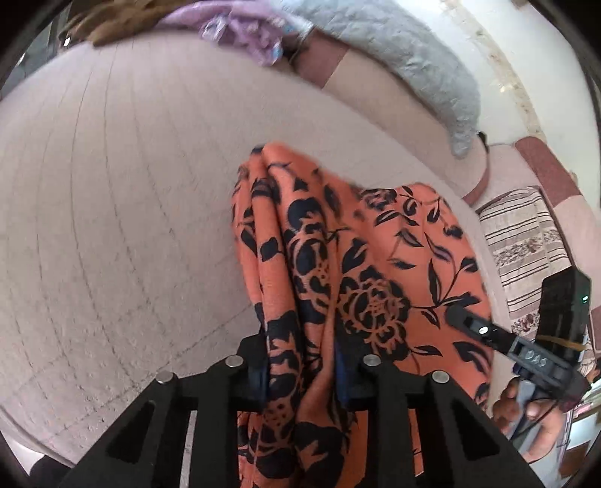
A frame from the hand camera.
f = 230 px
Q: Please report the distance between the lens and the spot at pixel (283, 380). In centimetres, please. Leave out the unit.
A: 8.1
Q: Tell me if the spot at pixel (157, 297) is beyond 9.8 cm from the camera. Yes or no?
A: yes
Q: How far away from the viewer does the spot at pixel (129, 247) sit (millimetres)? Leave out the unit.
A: 137
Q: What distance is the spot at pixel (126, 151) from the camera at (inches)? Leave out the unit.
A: 6.1
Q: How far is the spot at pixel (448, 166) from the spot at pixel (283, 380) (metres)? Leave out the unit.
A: 0.801
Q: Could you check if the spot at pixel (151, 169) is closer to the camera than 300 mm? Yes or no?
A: yes
